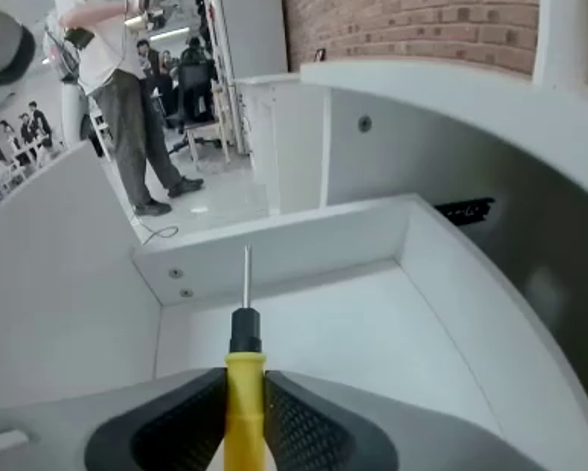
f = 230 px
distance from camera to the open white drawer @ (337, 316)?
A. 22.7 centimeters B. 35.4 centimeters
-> A.
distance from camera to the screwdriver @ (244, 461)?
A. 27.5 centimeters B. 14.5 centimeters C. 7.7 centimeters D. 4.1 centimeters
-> C.
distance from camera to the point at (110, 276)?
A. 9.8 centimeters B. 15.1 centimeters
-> B.
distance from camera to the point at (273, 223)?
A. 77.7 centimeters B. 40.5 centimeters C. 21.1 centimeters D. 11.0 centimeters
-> C.
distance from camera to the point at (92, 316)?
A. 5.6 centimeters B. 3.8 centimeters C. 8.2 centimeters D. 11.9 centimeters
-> D.
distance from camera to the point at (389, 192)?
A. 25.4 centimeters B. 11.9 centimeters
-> A.
